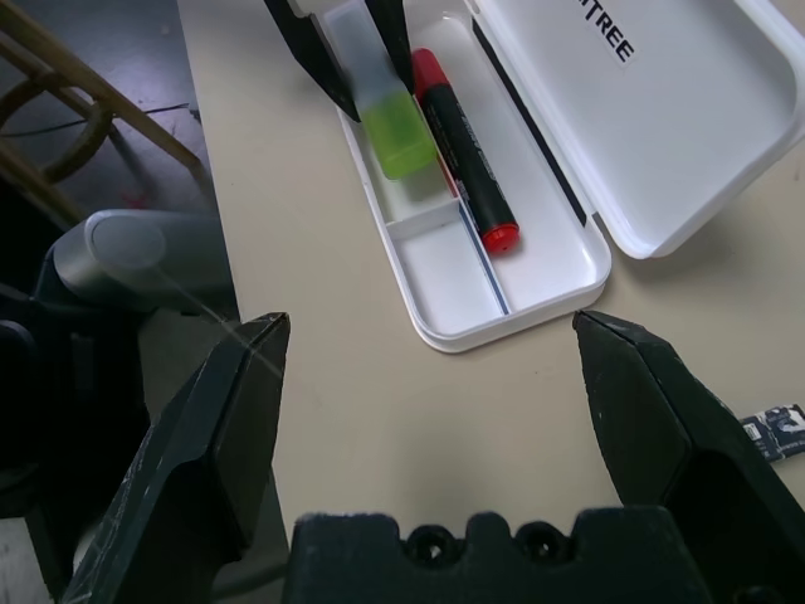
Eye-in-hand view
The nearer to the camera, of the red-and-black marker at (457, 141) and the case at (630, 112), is the case.
